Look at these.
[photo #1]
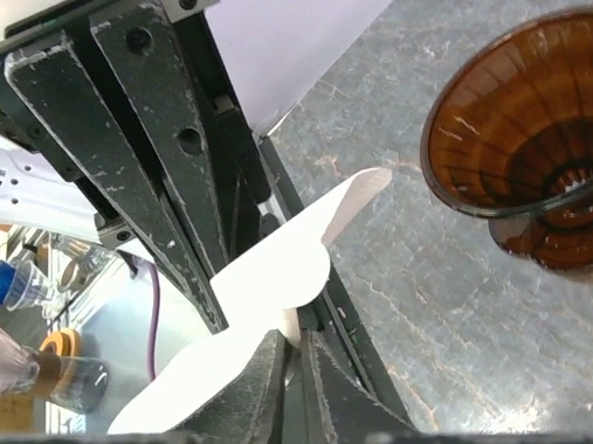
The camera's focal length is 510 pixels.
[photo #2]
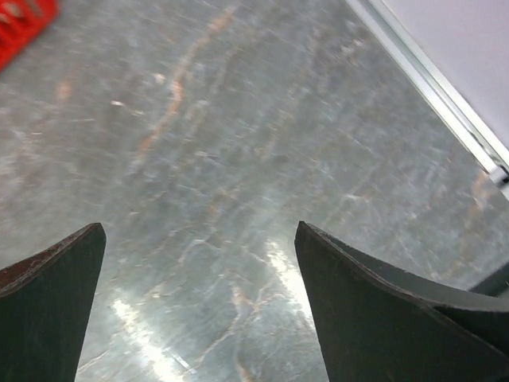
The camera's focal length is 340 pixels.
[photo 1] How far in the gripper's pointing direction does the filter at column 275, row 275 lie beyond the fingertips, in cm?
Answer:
1.4 centimeters
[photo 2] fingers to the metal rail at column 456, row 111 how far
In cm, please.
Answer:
29.2 centimeters
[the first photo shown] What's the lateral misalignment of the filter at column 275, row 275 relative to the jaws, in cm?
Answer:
0.5 centimeters to the left
